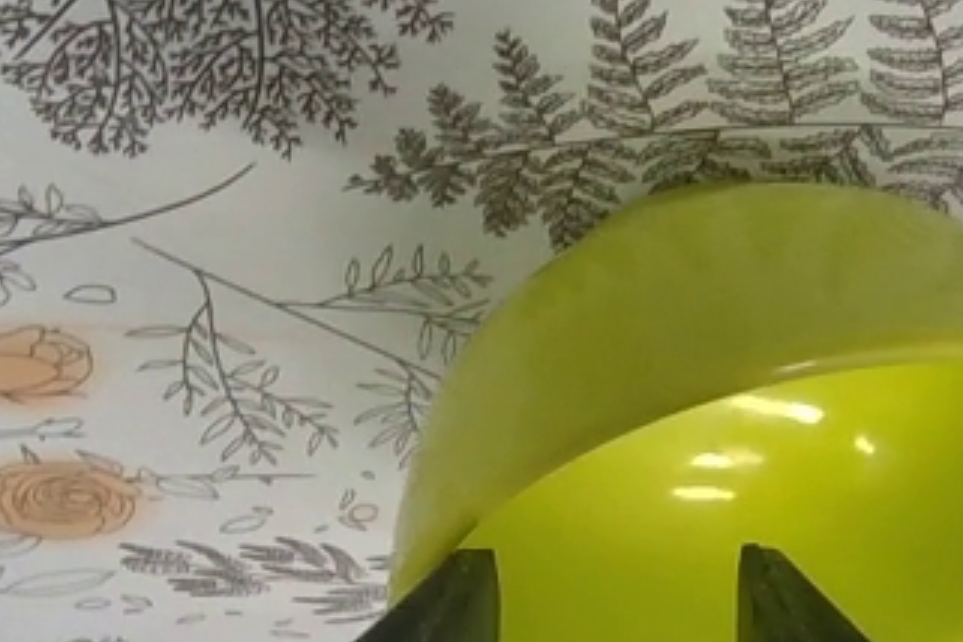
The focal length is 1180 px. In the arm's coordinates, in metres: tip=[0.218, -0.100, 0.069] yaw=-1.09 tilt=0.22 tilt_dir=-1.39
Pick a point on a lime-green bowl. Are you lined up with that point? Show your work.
Lime-green bowl: pixel (619, 397)
Spot straight below the gripper: (535, 232)
Offset right in the image ~ 0.002 m
Offset up in the image ~ 0.027 m (as if seen from straight overhead; perspective puts the point's pixel below the landing spot)
Image right, in the arm's axes = (cos(yaw), sin(yaw)) = (cos(-1.09), sin(-1.09)) = (0.462, -0.887)
Image up, in the arm's axes = (-sin(yaw), cos(yaw)) = (0.887, 0.462)
Move = offset right * image right + offset up * image up = 0.002 * (0.462, -0.887) + 0.027 * (0.887, 0.462) = (0.025, 0.011) m
Target = tip + move = (0.218, -0.100) + (0.025, 0.011) = (0.243, -0.089) m
Distance to move = sqrt(0.025**2 + 0.011**2) = 0.027 m
Lined up (within 0.02 m)? 0.027 >= 0.02, so no
